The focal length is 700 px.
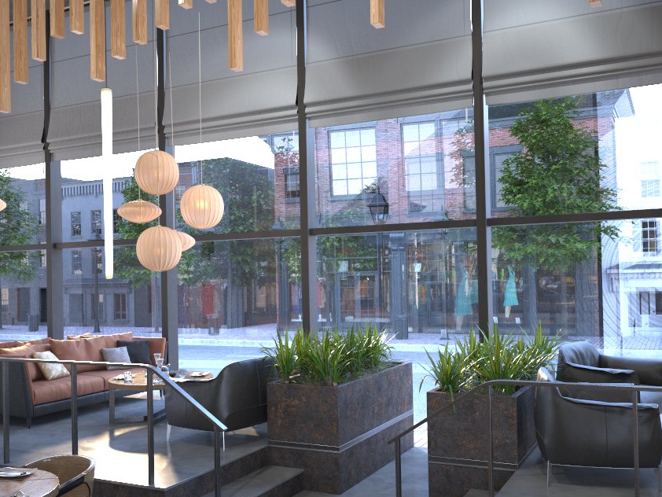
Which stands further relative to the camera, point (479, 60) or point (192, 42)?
point (192, 42)

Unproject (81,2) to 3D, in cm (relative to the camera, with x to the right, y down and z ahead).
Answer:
(-213, -210, 603)

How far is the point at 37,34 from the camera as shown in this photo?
243 inches

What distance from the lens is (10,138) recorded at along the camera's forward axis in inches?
405

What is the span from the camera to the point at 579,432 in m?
4.62

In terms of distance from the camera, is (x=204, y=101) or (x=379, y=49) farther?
(x=204, y=101)

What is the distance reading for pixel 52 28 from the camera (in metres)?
6.07

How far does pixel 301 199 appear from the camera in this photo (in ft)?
26.6

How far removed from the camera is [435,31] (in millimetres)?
7455

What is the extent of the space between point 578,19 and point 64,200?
31.9 metres

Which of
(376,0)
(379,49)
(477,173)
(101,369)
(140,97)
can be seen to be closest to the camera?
(376,0)

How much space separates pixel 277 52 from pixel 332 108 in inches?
42.0

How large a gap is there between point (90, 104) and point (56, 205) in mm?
1542

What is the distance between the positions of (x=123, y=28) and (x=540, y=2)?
4.01m

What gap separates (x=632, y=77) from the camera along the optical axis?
6.59m

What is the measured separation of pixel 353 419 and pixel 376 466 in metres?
0.74

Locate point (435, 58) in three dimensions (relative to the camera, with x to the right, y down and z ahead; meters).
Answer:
(1.10, -2.01, 7.43)

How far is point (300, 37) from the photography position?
8173 mm

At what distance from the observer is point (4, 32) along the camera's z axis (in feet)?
21.0

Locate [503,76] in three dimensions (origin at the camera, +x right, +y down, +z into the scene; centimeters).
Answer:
(175, -174, 711)

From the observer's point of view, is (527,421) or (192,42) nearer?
(527,421)

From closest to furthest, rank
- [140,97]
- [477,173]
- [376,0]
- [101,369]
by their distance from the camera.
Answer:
1. [376,0]
2. [477,173]
3. [101,369]
4. [140,97]

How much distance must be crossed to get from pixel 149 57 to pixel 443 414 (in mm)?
6273
